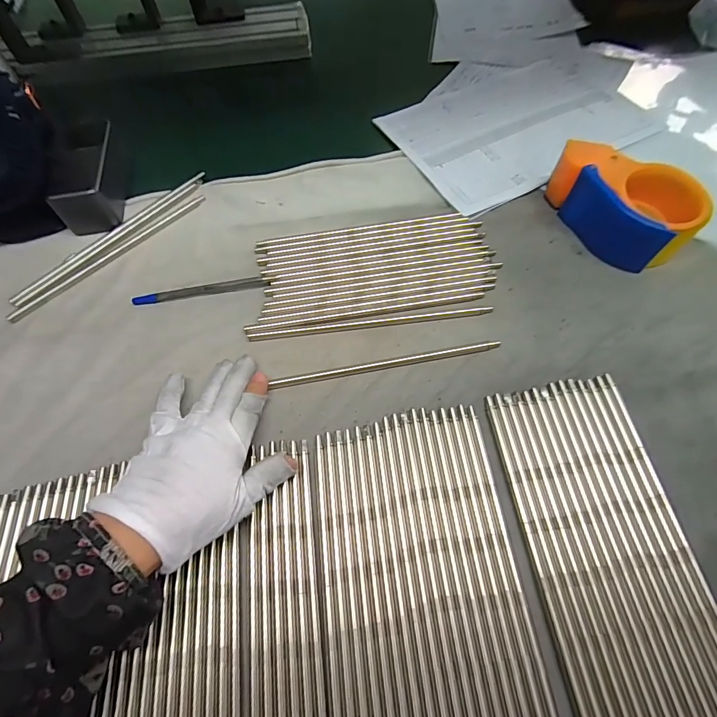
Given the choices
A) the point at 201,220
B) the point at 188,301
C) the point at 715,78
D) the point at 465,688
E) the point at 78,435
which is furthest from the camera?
the point at 715,78

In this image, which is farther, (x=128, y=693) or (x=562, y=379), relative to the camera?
(x=562, y=379)

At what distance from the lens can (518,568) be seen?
263 millimetres

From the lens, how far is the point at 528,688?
9.23 inches

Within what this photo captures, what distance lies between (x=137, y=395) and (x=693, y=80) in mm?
756

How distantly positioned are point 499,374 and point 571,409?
61 millimetres

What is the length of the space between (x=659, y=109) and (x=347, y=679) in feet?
2.197

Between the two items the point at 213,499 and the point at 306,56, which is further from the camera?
the point at 306,56

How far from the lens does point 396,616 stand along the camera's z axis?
0.832 feet

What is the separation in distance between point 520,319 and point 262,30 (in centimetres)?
58.3

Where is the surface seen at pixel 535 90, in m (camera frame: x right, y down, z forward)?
(0.237, -0.359, 0.520)

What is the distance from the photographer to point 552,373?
333mm

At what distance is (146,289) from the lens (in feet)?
1.270

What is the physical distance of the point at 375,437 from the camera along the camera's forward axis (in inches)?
12.20

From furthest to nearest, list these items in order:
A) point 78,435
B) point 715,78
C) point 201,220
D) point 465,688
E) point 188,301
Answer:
point 715,78, point 201,220, point 188,301, point 78,435, point 465,688

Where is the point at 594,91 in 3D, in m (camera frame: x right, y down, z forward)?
(0.310, -0.351, 0.512)

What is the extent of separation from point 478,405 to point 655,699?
0.202 m

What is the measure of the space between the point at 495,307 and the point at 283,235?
0.234 m

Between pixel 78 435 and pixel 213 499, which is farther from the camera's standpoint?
pixel 78 435

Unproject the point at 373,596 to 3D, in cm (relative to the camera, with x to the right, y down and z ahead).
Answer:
(1.0, 15.8, 25.9)

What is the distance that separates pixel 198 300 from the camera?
1.255ft

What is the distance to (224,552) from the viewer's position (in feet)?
0.900

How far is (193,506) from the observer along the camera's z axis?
237 millimetres
